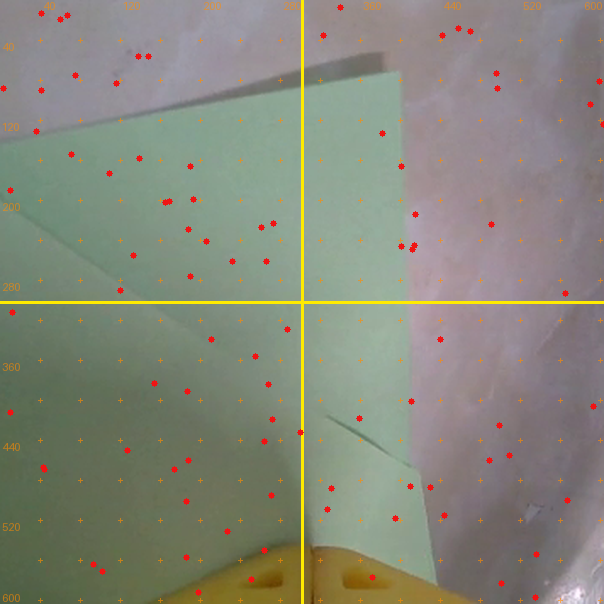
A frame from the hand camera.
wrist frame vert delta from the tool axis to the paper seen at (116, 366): 4.1cm up
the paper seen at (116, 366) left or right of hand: left
